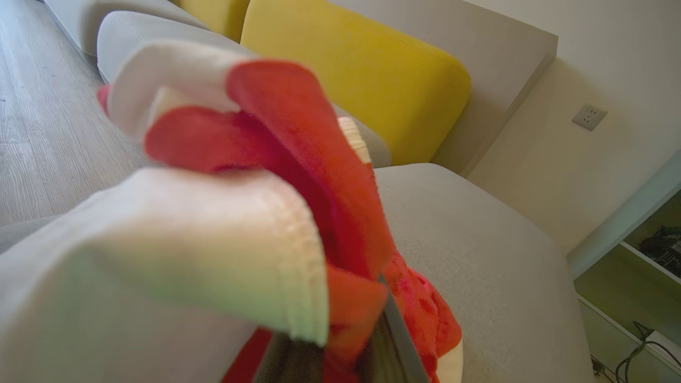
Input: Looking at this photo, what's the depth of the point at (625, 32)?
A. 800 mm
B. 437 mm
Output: A
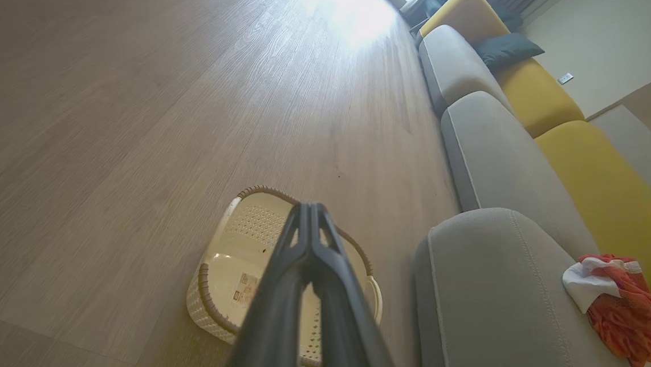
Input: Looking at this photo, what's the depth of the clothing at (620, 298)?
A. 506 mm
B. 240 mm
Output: A
